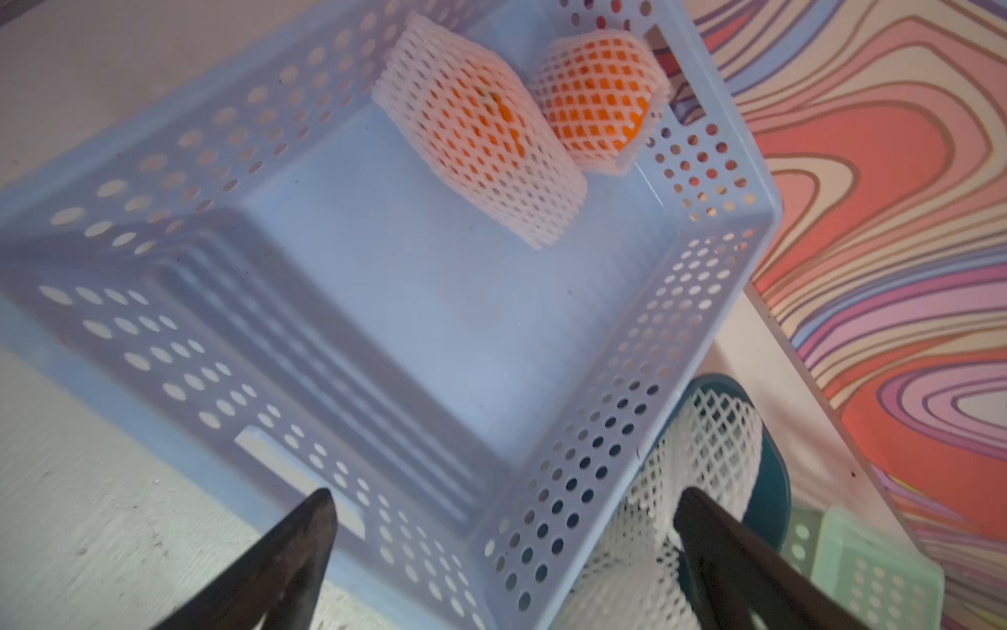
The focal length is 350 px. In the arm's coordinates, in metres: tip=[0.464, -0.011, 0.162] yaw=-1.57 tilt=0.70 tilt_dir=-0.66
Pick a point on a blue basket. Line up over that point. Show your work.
Blue basket: at (436, 301)
Where the gripper would land: (402, 409)
Offset right in the picture ≈ 0.020 m
Offset up in the picture ≈ 0.065 m
Picture right, in the arm's axes = (cos(yaw), sin(yaw)) = (cos(-1.57), sin(-1.57)) = (0.001, -1.000)
Picture up, in the arm's axes = (-sin(yaw), cos(yaw)) = (1.000, 0.001)
Move = offset right × picture right + offset up × picture up = 0.020 × (0.001, -1.000) + 0.065 × (1.000, 0.001) = (0.065, -0.020) m
Target = tip + move = (0.464, -0.011) + (0.065, -0.020) = (0.529, -0.031) m
Distance to move = √(0.065² + (-0.020)²) = 0.068 m
Lined up to begin with (within 0.02 m)? 0.068 ≥ 0.02, so no
